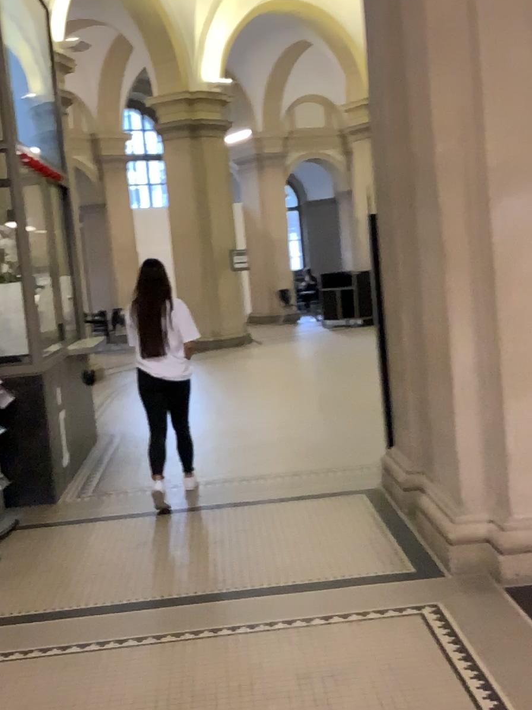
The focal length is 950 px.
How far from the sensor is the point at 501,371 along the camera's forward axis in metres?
4.39

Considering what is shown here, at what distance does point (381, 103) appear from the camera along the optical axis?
15.9 feet

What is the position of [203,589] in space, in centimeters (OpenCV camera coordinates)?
(-30, 111, 453)

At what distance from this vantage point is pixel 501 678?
133 inches

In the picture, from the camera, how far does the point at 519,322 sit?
4324 mm

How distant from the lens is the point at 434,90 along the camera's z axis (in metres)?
4.43

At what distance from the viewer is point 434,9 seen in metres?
4.36

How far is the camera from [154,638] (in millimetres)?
4042

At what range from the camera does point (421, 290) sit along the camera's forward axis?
4.75 m

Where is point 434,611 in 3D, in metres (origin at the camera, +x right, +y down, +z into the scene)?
(0.71, 1.09, 4.05)

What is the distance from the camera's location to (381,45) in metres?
4.73
